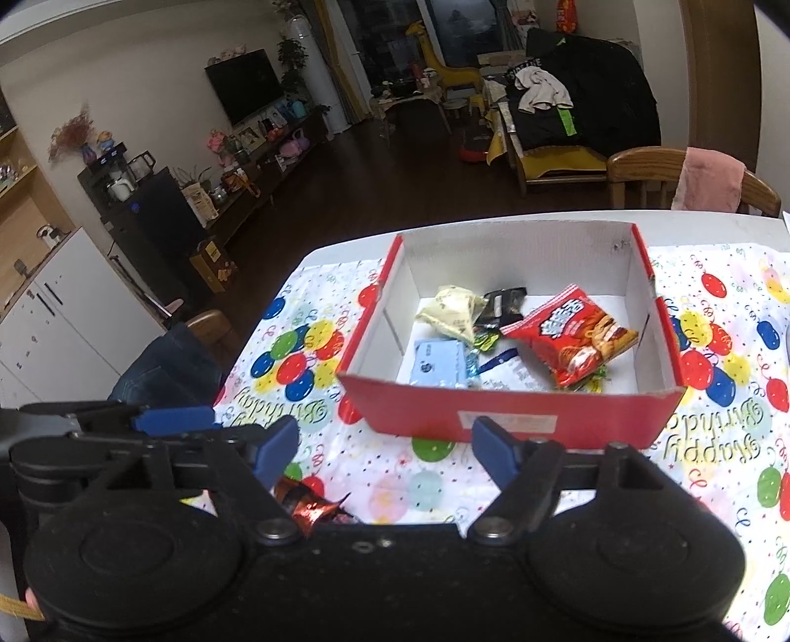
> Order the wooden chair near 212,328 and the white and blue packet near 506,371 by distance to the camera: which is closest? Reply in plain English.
Closer: the white and blue packet
